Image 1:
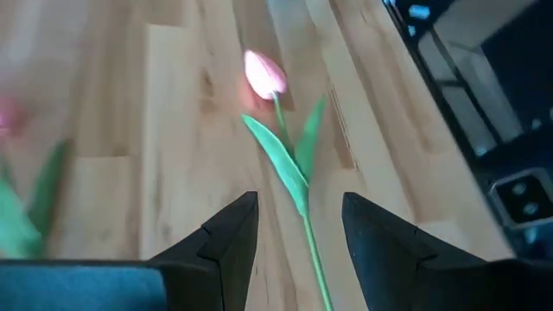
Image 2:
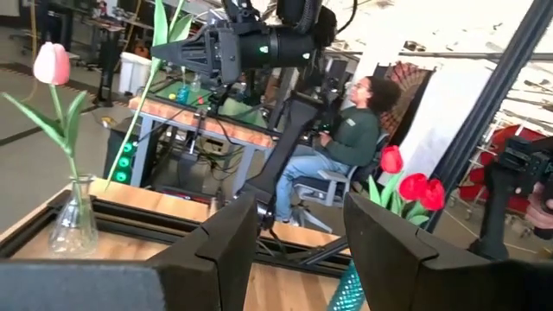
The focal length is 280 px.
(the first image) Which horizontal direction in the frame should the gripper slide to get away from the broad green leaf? right
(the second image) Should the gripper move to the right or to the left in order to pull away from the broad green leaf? right
